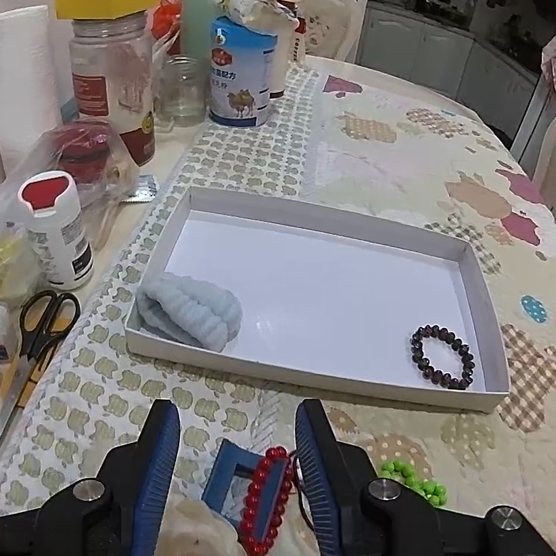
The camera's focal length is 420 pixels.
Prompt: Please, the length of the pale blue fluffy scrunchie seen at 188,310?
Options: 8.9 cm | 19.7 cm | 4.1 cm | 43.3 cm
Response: 8.9 cm

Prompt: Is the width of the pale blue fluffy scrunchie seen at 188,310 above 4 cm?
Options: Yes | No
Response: Yes

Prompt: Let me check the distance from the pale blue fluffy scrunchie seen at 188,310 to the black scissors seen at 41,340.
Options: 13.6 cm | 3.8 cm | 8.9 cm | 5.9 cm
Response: 13.6 cm

